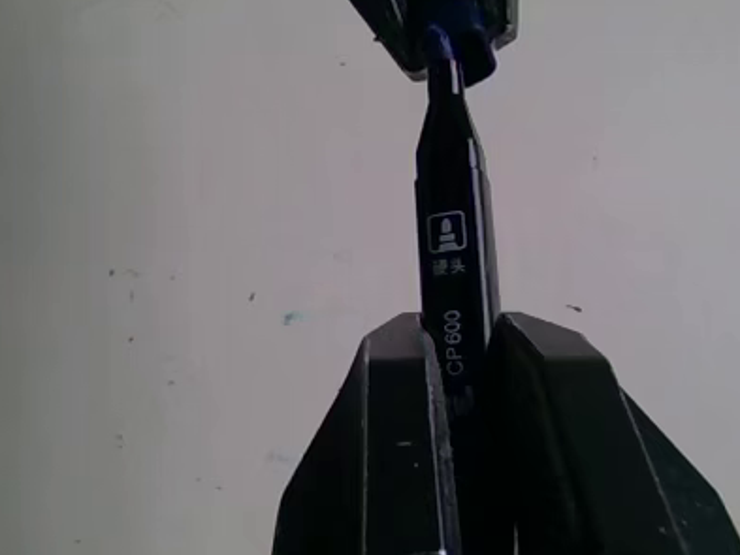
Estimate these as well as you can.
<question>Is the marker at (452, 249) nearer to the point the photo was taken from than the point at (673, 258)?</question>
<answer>Yes</answer>
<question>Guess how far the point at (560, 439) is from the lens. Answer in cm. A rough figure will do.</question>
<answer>7</answer>
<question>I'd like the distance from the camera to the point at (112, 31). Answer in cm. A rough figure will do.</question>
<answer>26</answer>
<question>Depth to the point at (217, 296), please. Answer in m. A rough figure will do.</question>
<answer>0.21</answer>
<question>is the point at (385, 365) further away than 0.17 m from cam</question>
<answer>No</answer>
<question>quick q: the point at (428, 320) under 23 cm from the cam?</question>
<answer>Yes</answer>
